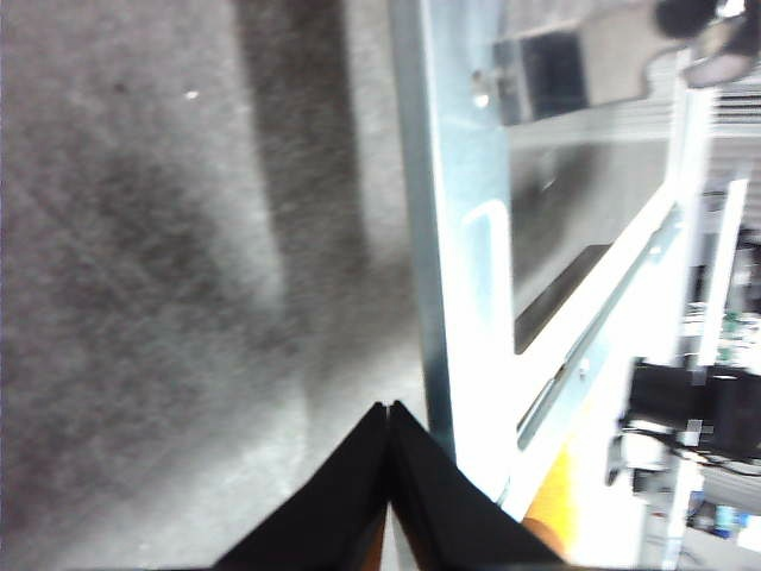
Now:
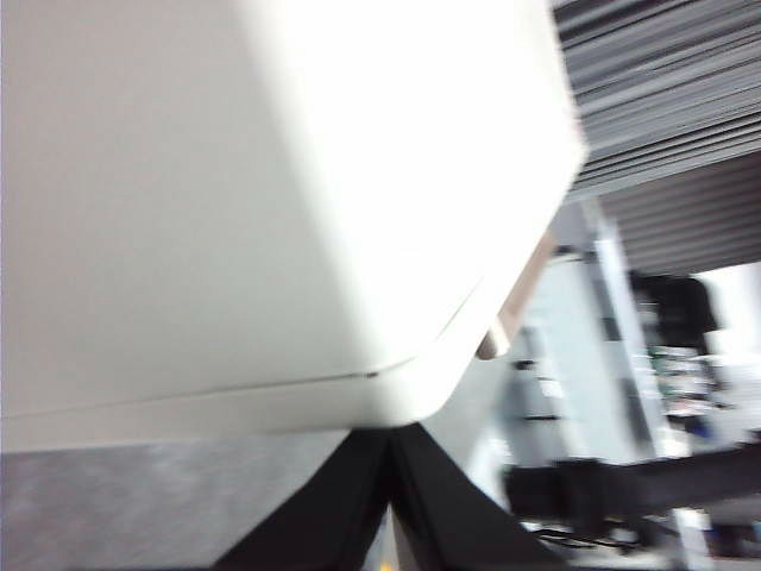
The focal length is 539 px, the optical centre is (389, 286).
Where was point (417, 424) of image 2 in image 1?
on the gripper
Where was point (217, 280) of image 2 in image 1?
out of view
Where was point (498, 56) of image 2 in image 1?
out of view
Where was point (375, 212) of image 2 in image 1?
out of view
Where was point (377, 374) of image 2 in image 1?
out of view
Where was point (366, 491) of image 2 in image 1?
on the gripper
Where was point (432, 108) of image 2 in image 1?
out of view
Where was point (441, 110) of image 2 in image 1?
out of view
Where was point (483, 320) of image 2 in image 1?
out of view
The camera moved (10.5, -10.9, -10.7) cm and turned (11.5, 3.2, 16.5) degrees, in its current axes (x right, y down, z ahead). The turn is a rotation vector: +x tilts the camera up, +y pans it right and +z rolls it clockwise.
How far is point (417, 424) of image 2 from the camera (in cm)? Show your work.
Same point in image 1: it moves with the camera, so can't triangulate
Depth by eye ≈ 10.6 cm
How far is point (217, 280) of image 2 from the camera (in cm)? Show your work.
Same point in image 1: out of view, so can't triangulate
Depth by eye ≈ 9.9 cm
